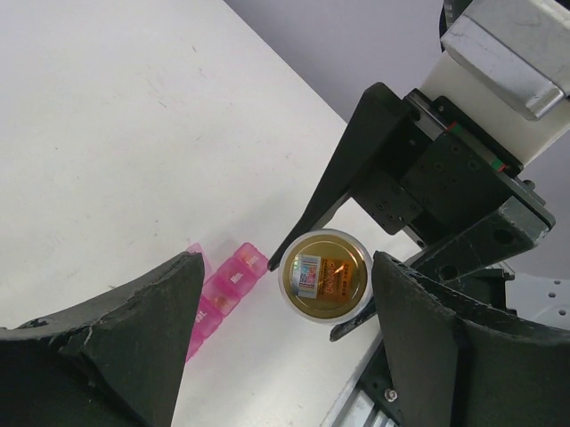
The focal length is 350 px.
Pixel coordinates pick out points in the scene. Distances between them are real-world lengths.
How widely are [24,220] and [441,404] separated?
0.373 m

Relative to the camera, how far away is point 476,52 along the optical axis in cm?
11.0

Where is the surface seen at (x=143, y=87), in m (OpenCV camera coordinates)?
(-0.192, -0.176, 0.471)

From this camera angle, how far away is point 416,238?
22.6cm

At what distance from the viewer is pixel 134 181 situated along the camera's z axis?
1.295 feet

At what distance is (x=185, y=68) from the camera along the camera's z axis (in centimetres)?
52.7

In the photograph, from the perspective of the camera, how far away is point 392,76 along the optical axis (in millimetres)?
596

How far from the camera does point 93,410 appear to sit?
71 mm

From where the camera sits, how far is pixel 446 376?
7.7 centimetres

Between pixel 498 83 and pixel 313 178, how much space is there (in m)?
0.417

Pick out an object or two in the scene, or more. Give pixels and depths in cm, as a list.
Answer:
- orange-gold cap (325, 275): 15.3 cm

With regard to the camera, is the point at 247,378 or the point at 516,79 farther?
the point at 247,378

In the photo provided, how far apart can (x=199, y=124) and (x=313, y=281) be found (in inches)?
15.14

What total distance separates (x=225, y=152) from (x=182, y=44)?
21.9cm

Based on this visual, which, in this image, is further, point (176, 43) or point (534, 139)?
point (176, 43)

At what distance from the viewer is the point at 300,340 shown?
0.385 metres

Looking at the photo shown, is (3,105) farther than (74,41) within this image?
No

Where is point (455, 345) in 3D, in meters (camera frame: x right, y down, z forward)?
(0.036, 0.027, 0.073)
